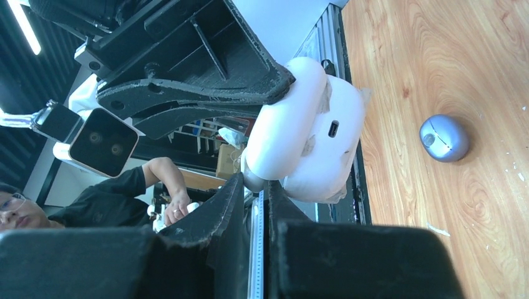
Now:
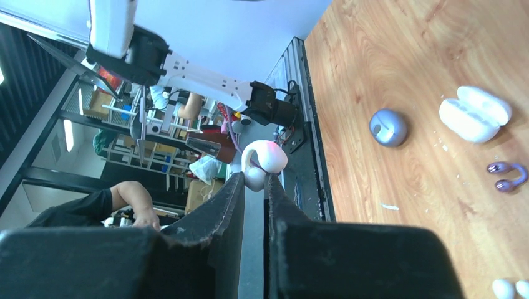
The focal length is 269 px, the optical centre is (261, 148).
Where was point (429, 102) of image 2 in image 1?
[503, 113]
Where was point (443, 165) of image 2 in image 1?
[515, 197]
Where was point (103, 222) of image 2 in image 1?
[140, 198]
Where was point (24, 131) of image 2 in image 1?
[64, 98]
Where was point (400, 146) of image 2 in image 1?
[458, 162]
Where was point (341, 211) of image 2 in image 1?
[379, 220]
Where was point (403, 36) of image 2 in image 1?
[473, 18]
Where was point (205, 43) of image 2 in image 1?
hidden
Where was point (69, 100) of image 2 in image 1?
hidden
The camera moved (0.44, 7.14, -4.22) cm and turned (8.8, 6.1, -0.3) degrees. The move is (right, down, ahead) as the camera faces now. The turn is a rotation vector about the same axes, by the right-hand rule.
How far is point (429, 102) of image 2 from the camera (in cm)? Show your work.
Same point in image 1: (503, 113)
Lens distortion: small
Corrected for the turn = (503, 113) rotated by (-8.8, -6.1, 0.3) degrees = (454, 157)
Parallax in y = 157 - 102 = 55 px
Pixels from centre = 157 - 148 = 9 px
Depth = (focal length · move down - pixels from centre · move ahead) / parallax = (269 · 7.14 - 9 · (-4.22)) / 55 = (1920.66 - (-37.98)) / 55 = 1958.64 / 55 = 35.6 cm
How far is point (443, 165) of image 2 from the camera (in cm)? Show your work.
Same point in image 1: (515, 197)
Lens distortion: small
Corrected for the turn = (515, 197) rotated by (-8.8, -6.1, 0.3) degrees = (474, 236)
Parallax in y = 236 - 165 = 71 px
Pixels from centre = 236 - 148 = 88 px
Depth = (focal length · move down - pixels from centre · move ahead) / parallax = (269 · 7.14 - 88 · (-4.22)) / 71 = (1920.66 - (-371.36)) / 71 = 2292.02 / 71 = 32.3 cm
